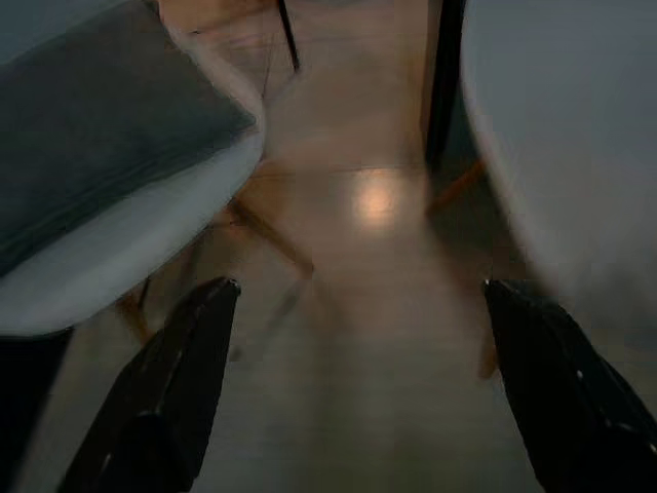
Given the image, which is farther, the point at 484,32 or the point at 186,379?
the point at 484,32

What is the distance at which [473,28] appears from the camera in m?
0.478

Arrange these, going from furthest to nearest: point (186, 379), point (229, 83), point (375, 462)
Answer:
point (375, 462), point (229, 83), point (186, 379)

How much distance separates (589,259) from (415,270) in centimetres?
49.7

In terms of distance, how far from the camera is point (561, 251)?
41.0cm

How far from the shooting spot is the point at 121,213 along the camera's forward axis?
1.633 feet

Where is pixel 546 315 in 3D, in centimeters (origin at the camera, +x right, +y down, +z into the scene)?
(4.4, 1.4, 8.4)

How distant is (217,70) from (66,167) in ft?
0.748

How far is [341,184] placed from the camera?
1047mm

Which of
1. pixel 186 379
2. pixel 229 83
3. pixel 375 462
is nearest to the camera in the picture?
pixel 186 379

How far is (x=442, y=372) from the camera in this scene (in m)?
0.812

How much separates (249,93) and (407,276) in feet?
1.689

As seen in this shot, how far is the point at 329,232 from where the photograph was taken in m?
0.977

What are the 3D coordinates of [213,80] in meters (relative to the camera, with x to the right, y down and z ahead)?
(-0.145, -0.204, 0.511)

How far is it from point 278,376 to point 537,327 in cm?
81.0

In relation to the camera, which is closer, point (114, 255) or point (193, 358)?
point (193, 358)

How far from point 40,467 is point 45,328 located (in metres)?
0.547

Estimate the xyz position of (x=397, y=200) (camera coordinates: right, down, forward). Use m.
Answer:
(0.158, -0.110, 0.991)

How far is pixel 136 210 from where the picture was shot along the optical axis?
1.628 feet

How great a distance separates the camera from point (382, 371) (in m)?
0.823

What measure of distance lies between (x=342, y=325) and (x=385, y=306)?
97mm

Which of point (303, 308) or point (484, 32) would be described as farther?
point (303, 308)

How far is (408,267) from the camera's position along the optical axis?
2.954ft
